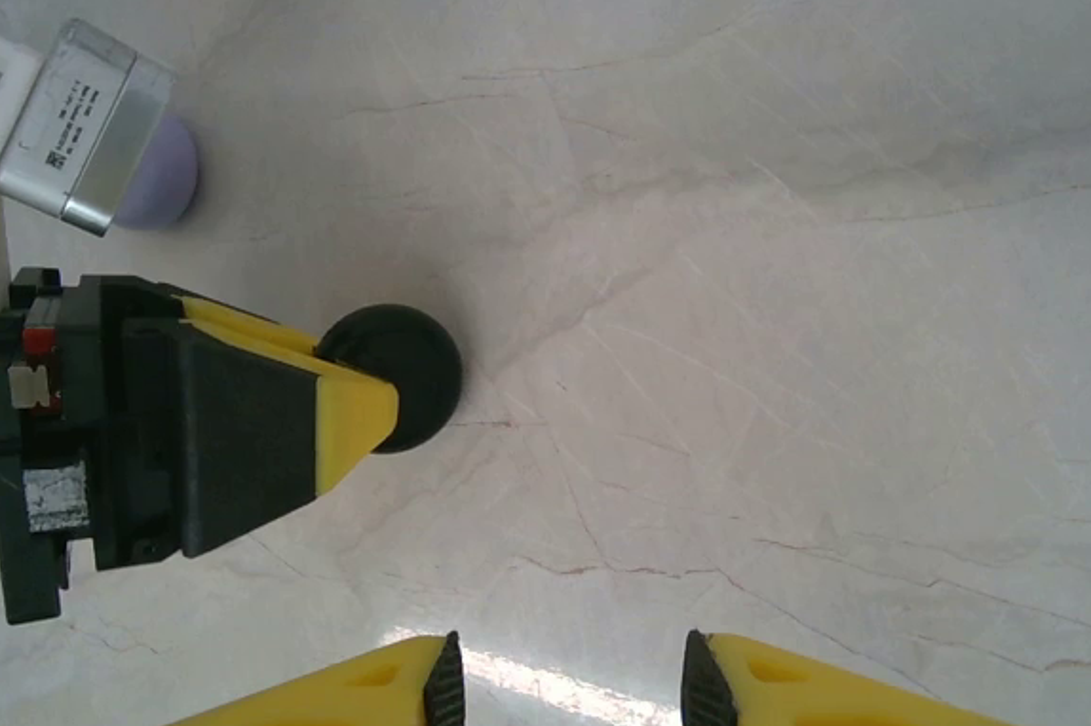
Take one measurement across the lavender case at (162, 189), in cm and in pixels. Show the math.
True size ≈ 4.2 cm
Opposite edges: (145, 229), (189, 130)
Apparent size = sqrt((189 - 145)^2 + (229 - 130)^2) = 108 px
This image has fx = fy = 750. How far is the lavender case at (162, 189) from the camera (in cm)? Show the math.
Depth = focal length * true size / apparent size = 750 * 4.2 / 108 = 29.2 cm
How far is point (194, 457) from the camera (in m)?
0.19
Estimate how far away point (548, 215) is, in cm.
24.6
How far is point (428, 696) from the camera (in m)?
0.07
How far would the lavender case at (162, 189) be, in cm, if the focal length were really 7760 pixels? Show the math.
Depth = focal length * true size / apparent size = 7760 * 4.2 / 108 = 301.8 cm
